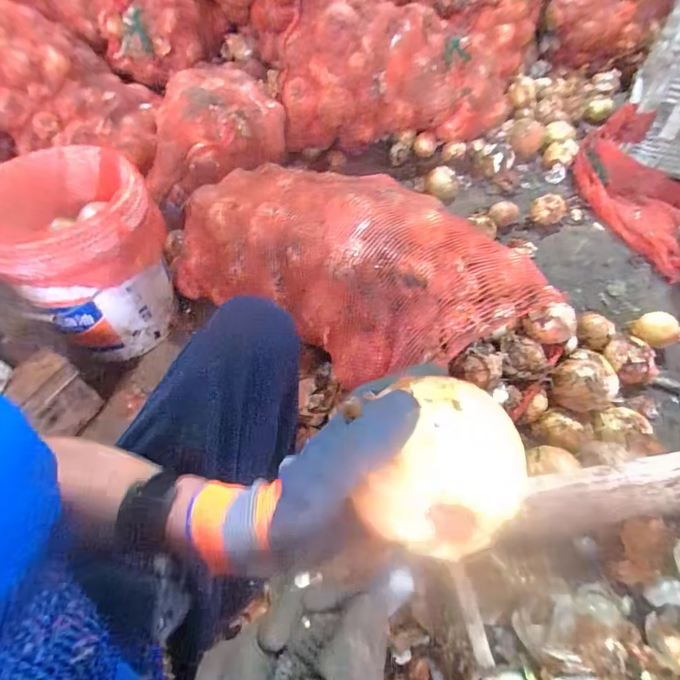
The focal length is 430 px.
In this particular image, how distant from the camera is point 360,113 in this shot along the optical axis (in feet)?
3.731

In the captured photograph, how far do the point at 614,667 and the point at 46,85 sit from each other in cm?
162.8

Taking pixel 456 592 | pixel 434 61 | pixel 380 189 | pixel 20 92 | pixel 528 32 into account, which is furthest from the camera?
pixel 528 32

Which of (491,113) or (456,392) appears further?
(491,113)

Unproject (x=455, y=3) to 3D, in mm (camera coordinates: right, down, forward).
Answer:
(366, -1075, 1376)

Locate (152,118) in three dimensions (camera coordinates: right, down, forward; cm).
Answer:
(-48.3, -56.8, 107.7)

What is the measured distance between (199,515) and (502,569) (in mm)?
544

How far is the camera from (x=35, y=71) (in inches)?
42.43

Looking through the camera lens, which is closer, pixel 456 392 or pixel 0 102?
pixel 456 392

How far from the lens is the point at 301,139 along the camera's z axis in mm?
1217

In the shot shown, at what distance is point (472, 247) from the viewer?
28.84 inches

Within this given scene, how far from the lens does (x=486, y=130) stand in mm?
1288

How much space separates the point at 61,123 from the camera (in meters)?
1.024

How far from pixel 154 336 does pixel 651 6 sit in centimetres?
200.4

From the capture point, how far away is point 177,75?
1.147m

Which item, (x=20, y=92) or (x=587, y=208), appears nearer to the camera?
(x=20, y=92)

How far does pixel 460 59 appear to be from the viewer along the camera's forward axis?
47.17 inches

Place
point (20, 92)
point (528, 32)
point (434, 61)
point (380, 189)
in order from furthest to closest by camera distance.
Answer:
point (528, 32)
point (434, 61)
point (20, 92)
point (380, 189)

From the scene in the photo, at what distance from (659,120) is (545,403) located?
0.956 m

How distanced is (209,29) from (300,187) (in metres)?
0.726

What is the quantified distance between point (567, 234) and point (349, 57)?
27.71 inches

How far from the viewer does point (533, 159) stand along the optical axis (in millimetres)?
1320

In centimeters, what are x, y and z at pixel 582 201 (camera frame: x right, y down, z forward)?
(65.6, -37.5, 118.0)
